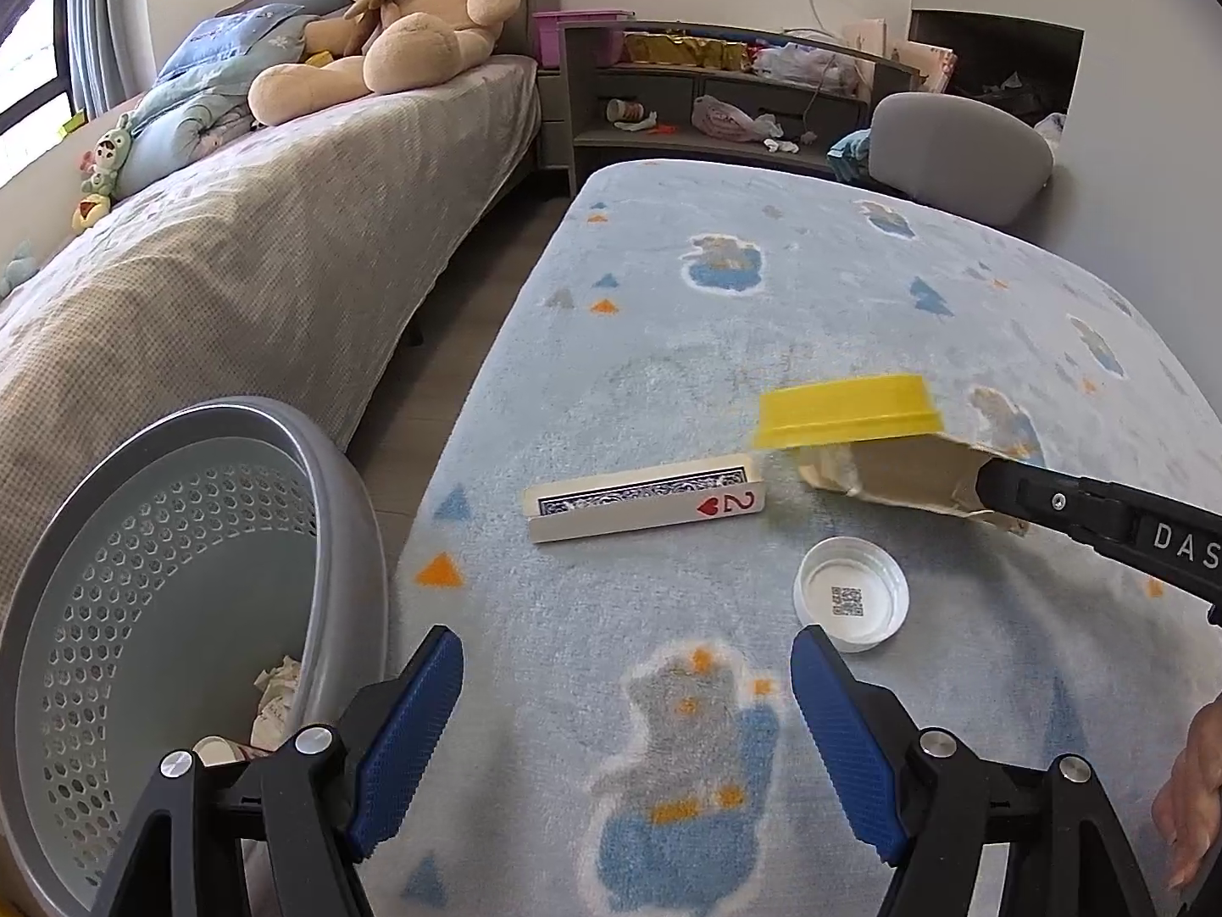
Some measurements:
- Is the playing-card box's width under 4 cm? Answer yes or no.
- Yes.
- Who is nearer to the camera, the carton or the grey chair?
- The carton.
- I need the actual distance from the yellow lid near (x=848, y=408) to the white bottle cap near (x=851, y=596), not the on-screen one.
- 6.5 cm.
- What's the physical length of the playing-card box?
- 8.4 cm.
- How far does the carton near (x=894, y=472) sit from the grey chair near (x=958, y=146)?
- 82.8 cm.
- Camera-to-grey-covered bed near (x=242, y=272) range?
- 42.6 cm.
